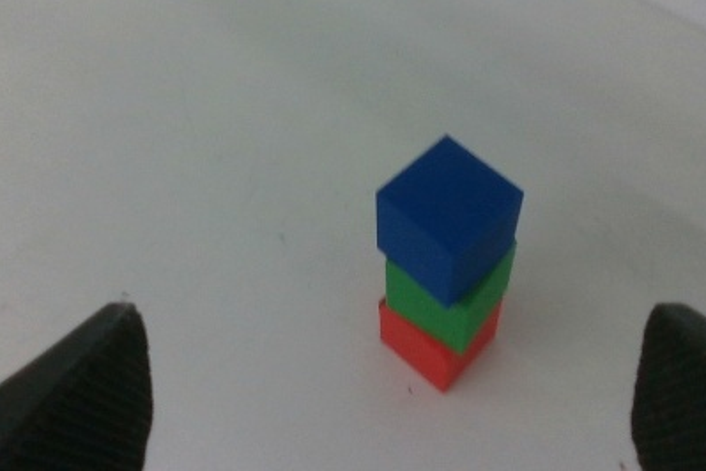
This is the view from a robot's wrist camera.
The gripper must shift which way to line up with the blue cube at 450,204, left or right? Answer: With respect to the fingers, the blue cube at 450,204 is located on the right.
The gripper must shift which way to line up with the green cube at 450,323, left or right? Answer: With respect to the fingers, the green cube at 450,323 is located on the right.
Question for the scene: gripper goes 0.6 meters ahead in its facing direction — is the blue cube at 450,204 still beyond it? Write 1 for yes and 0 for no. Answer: 0
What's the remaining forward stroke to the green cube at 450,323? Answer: Only counting the approach direction, the green cube at 450,323 is forward of the fingertip plane by 9.9 inches.
